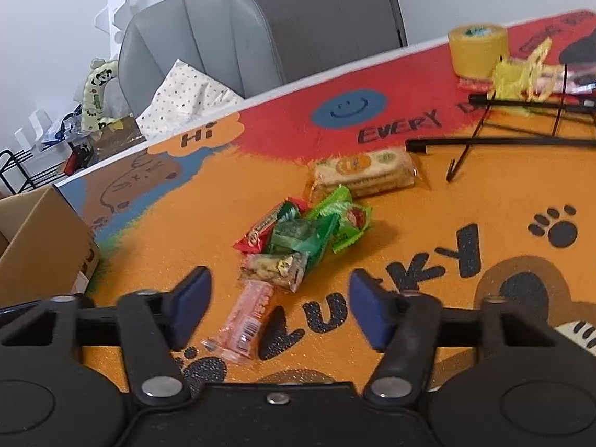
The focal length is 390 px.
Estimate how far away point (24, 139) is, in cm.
179.2
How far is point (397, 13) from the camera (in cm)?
186.5
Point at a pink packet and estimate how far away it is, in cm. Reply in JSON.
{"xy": [249, 321], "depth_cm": 25.0}
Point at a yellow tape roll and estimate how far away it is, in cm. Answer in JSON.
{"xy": [476, 49], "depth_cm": 40.3}
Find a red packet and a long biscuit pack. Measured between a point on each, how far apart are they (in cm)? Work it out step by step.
Red packet: at (264, 232), depth ≈ 31.5 cm
Long biscuit pack: at (364, 172), depth ≈ 32.5 cm
Offset across the image ≈ 9.6 cm
Depth offset = 32.5 − 31.5 = 1.0 cm
Distance = √(offset across the image² + depth offset²) = √(9.6² + 1.0²) = 9.7 cm
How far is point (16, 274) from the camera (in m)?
0.27
